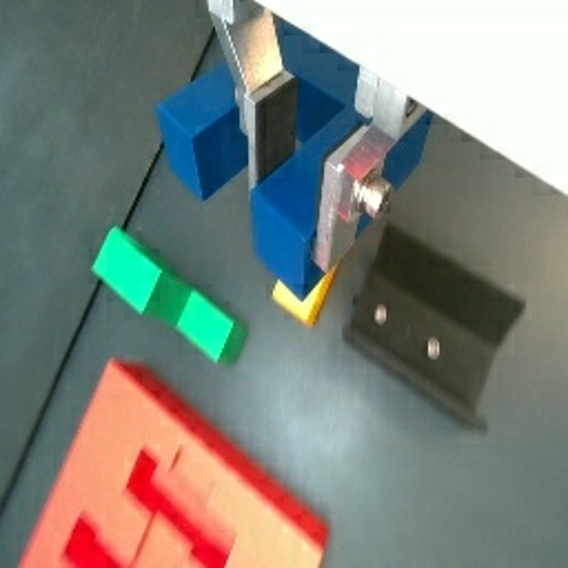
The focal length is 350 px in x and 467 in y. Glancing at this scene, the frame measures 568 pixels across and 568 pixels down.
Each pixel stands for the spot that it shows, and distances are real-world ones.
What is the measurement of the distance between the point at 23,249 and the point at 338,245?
36.8 cm

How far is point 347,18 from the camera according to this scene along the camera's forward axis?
0.241ft

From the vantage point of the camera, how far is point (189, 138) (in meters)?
0.180

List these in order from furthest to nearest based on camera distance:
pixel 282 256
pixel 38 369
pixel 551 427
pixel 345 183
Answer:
pixel 38 369 → pixel 551 427 → pixel 282 256 → pixel 345 183

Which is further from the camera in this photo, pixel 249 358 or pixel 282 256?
pixel 249 358

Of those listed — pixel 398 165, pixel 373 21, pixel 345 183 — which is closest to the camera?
pixel 373 21

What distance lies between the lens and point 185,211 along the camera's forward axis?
1.313ft

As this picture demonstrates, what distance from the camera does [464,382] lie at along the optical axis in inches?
11.85

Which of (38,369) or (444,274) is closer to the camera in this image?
(444,274)

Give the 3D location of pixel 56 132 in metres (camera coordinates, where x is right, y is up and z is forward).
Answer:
(-0.232, 0.122, 0.361)

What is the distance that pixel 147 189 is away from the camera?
418 millimetres

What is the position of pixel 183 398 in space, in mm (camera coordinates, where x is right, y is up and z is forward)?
(-99, -88, 364)

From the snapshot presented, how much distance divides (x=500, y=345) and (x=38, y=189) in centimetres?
46.2

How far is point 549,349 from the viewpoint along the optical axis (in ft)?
0.972

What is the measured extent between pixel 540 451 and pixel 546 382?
4.3cm

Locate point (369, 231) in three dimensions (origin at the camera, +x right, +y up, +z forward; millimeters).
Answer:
(92, 41, 348)

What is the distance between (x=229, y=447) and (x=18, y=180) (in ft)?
0.967

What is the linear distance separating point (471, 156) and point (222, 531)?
1.187 ft

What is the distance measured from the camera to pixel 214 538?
319 millimetres

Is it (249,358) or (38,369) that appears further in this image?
(38,369)

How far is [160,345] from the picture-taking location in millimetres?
380

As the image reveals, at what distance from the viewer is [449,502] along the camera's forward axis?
0.295m

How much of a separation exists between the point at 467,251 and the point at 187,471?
0.973 ft
